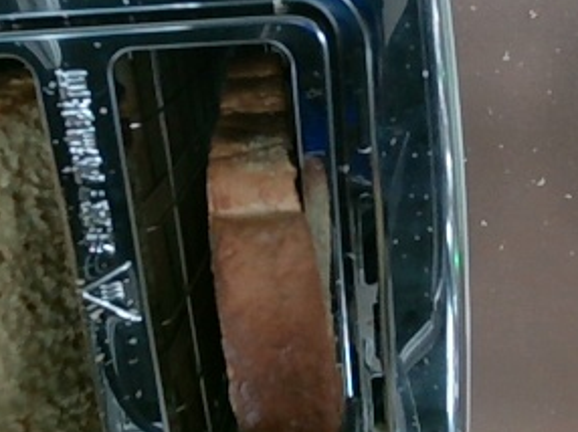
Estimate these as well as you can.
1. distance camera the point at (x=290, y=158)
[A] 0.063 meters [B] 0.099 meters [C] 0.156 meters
C
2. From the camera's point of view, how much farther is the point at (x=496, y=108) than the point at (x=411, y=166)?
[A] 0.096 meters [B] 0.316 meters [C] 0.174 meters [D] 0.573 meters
C
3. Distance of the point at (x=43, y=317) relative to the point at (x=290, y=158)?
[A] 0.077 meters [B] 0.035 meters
A
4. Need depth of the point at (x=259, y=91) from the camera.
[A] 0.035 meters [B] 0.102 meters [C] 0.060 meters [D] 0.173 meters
D
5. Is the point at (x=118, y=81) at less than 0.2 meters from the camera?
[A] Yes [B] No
A
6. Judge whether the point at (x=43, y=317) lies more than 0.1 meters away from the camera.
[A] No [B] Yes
B
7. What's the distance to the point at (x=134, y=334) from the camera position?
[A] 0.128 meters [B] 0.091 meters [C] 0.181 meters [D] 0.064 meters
C
